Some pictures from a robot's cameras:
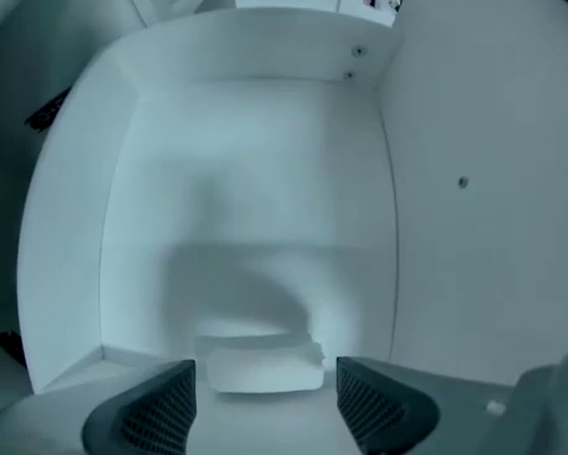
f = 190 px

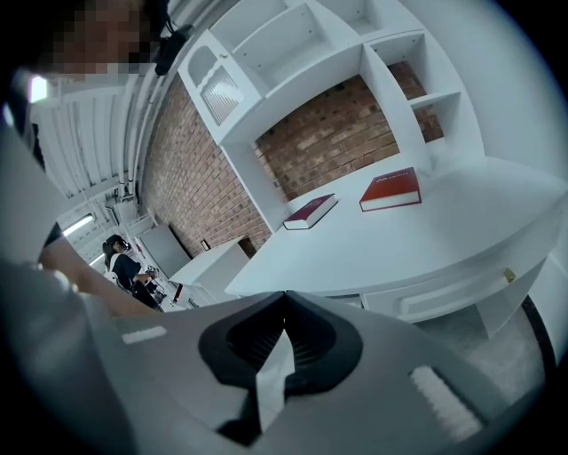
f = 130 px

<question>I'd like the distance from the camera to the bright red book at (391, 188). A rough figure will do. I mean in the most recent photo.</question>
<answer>325mm</answer>
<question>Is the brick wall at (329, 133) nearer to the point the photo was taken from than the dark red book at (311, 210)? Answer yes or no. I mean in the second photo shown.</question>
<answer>no</answer>
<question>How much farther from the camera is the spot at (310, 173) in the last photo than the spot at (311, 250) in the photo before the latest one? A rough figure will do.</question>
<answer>599mm</answer>
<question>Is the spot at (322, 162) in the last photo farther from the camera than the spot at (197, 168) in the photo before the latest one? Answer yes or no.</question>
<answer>yes</answer>
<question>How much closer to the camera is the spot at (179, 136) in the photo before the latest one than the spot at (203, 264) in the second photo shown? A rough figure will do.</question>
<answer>857mm</answer>
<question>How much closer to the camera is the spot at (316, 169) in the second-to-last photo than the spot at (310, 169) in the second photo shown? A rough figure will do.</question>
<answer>570mm</answer>
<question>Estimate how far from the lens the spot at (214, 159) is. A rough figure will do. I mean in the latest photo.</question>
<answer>939mm</answer>
